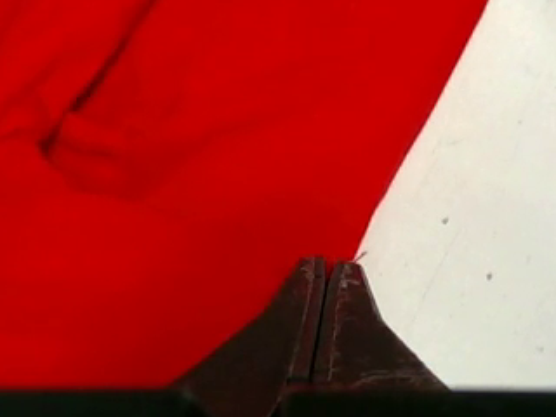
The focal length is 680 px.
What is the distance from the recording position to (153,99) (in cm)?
25.9

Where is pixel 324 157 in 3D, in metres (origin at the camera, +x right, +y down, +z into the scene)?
(0.019, -0.021, 0.279)

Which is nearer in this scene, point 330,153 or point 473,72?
point 330,153

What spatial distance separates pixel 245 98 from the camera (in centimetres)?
27.1

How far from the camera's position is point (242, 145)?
26.9 cm

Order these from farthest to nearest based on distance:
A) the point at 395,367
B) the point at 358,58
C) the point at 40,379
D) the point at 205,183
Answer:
1. the point at 358,58
2. the point at 205,183
3. the point at 40,379
4. the point at 395,367

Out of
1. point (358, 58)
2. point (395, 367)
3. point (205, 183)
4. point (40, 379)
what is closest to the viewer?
point (395, 367)

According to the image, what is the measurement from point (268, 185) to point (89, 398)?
0.235 metres

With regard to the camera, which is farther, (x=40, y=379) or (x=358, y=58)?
(x=358, y=58)

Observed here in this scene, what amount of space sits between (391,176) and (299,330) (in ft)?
0.643

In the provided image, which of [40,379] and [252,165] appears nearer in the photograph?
[40,379]

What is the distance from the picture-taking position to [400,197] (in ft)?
0.969

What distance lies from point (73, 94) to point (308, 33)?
0.319 ft

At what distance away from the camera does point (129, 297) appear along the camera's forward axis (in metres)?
0.247

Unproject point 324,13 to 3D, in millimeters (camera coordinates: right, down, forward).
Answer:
(20, -83, 287)

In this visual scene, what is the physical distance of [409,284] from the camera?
0.293 m

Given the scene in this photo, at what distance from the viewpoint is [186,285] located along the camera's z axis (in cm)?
25.5

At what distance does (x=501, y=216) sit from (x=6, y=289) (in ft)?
0.691

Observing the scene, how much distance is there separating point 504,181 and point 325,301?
225 mm

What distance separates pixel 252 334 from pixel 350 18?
21.7cm

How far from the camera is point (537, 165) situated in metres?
0.323

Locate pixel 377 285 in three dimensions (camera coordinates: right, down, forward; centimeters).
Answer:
(4.3, 3.3, 28.8)

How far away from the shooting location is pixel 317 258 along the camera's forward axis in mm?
143
